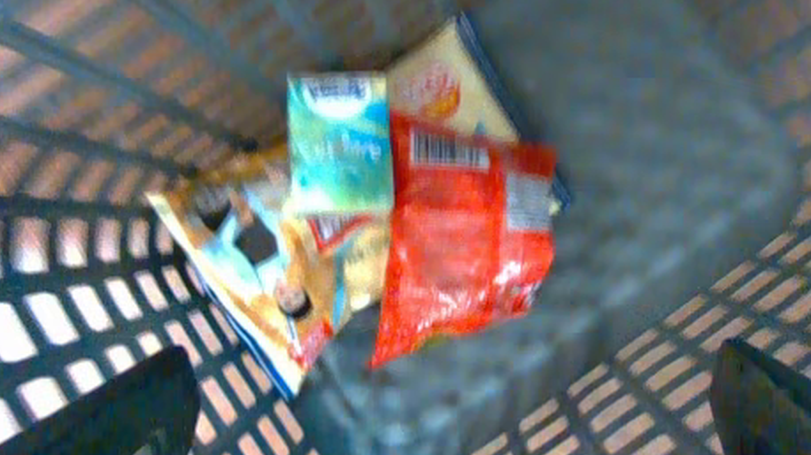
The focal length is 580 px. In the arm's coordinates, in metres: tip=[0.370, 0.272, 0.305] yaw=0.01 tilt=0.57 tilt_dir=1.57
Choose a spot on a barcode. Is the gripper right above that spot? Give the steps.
Barcode: pixel (440, 151)
Where the gripper would land: (453, 280)
Gap right in the image ≈ -0.008 m
Gap up in the image ≈ 0.069 m
Image right, in the arm's axes = (cos(yaw), sin(yaw)) = (cos(0.01), sin(0.01)) = (1.000, 0.010)
Image up, in the arm's axes = (-sin(yaw), cos(yaw)) = (-0.010, 1.000)
Move = gap right × image right + gap up × image up = -0.008 × (1.000, 0.010) + 0.069 × (-0.010, 1.000) = (-0.009, 0.069) m
New position = tip + move = (0.370, 0.272) + (-0.009, 0.069) = (0.361, 0.341) m
Distance to move = √((-0.009)² + 0.069²) = 0.070 m
Lined up (within 0.02 m)? 0.070 ≥ 0.02, so no
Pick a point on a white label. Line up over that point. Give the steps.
White label: pixel (525, 188)
Where the gripper would land: (453, 280)
Gap right in the image ≈ 0.040 m
Gap up in the image ≈ 0.051 m
Image right, in the arm's axes = (cos(yaw), sin(yaw)) = (cos(0.01), sin(0.01)) = (1.000, 0.010)
Image up, in the arm's axes = (-sin(yaw), cos(yaw)) = (-0.010, 1.000)
Move = gap right × image right + gap up × image up = 0.040 × (1.000, 0.010) + 0.051 × (-0.010, 1.000) = (0.039, 0.051) m
New position = tip + move = (0.370, 0.272) + (0.039, 0.051) = (0.409, 0.323) m
Distance to move = √(0.039² + 0.051²) = 0.064 m
Lined up before moving (within 0.02 m)? 0.064 ≥ 0.02, so no
